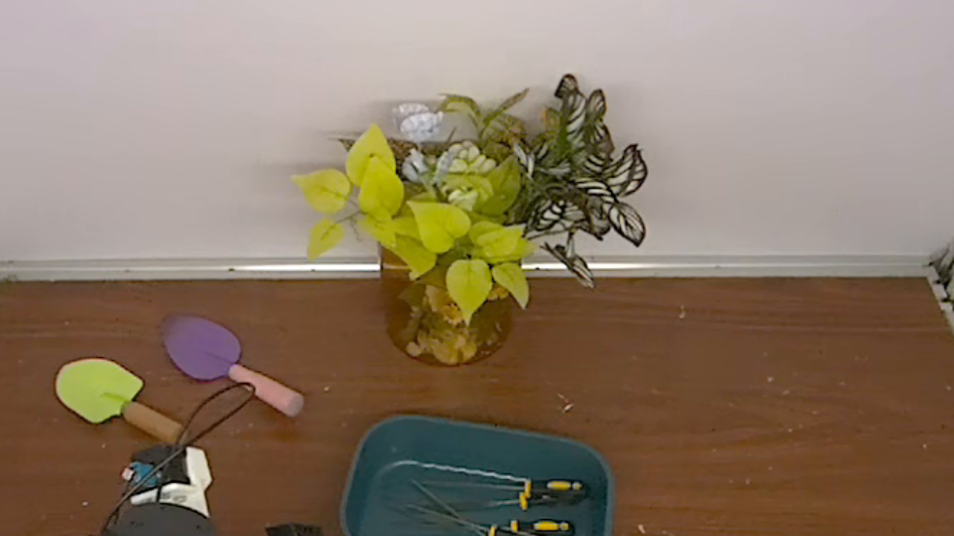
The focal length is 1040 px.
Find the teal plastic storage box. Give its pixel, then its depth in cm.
(494, 519), 100.9 cm
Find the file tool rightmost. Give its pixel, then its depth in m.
(548, 489), 1.010 m
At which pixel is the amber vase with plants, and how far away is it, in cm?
(449, 284), 96.5 cm
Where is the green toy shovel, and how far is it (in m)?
(96, 390), 1.134 m
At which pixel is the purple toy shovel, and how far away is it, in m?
(202, 348), 1.171 m
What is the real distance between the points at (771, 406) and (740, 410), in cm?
3.3
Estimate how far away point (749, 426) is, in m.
1.10
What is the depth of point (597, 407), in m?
1.11
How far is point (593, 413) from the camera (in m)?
1.11
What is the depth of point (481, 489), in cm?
104.3
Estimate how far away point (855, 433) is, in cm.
110.8
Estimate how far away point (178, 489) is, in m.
0.70
